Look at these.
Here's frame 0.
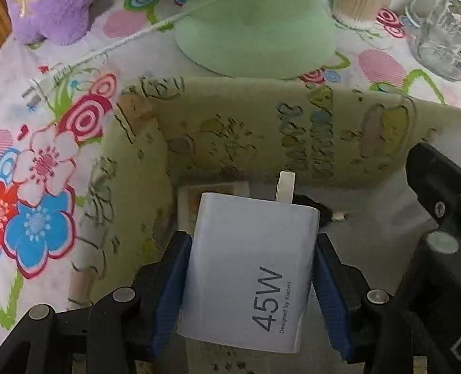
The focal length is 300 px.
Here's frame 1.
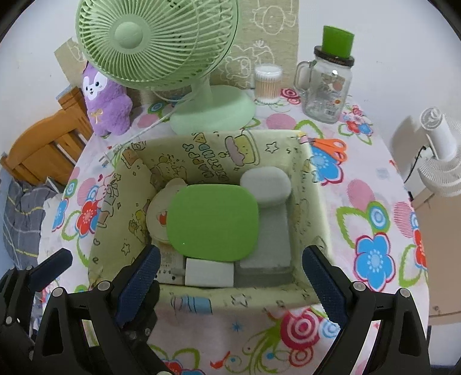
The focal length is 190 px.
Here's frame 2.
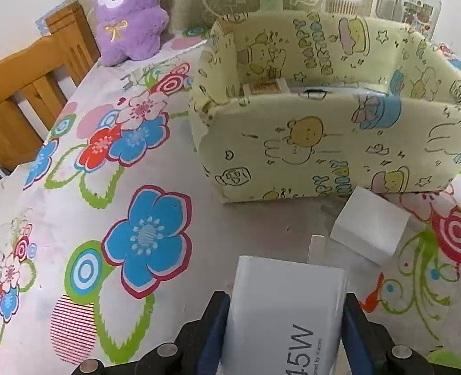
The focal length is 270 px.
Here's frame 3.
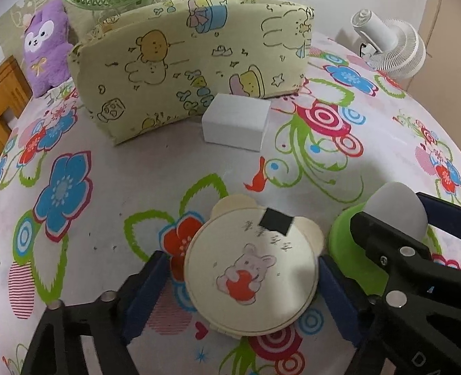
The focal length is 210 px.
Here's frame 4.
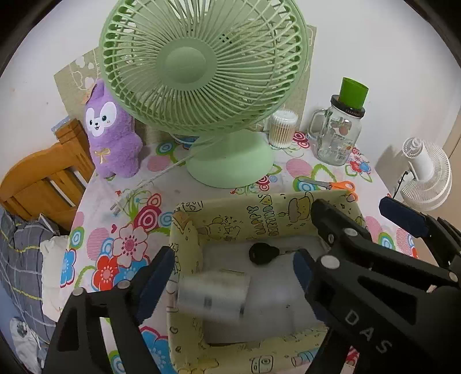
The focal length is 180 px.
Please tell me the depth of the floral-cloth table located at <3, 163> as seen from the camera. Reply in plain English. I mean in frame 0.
The floral-cloth table located at <3, 163> sits about 21.5 cm away.
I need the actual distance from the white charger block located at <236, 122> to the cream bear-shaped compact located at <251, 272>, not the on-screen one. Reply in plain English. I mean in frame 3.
About 9.9 cm apart.
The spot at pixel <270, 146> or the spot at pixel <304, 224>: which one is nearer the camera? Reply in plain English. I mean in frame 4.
The spot at pixel <304, 224>, by the look of it.
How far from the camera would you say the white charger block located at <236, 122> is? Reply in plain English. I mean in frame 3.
Depth: 14.3 cm.
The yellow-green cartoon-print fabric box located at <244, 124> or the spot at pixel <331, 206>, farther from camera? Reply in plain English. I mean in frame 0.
The spot at pixel <331, 206> is the more distant one.
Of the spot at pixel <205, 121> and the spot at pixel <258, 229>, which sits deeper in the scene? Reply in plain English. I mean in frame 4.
The spot at pixel <258, 229> sits farther back.
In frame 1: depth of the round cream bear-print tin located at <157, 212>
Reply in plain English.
It's 20.5 cm away.
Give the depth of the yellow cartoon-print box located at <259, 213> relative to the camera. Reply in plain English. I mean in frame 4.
18.1 cm from the camera.
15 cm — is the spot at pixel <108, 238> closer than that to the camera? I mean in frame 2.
No
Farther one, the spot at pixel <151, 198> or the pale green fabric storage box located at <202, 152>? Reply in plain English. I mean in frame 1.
My answer is the spot at pixel <151, 198>.
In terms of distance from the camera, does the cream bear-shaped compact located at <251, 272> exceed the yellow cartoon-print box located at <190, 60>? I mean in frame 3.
No
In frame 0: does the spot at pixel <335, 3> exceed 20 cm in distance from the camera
Yes
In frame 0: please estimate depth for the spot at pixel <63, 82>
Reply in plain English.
Close to 25.3 cm.
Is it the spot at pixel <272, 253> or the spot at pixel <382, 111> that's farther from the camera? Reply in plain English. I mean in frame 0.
The spot at pixel <382, 111>, it's more distant.
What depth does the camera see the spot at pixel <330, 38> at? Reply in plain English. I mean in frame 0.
Roughly 26.4 cm.
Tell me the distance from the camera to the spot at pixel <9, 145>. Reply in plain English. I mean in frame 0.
The spot at pixel <9, 145> sits about 22.3 cm away.
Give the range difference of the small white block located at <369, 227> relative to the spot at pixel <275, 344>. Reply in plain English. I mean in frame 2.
7.5 cm behind.
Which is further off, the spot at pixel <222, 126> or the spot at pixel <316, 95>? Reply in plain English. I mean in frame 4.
The spot at pixel <316, 95>, by depth.
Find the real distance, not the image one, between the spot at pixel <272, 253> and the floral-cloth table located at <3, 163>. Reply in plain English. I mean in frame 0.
Just about 25.7 cm.
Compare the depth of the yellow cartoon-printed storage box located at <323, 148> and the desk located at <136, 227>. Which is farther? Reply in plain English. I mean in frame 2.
The desk sits farther back.
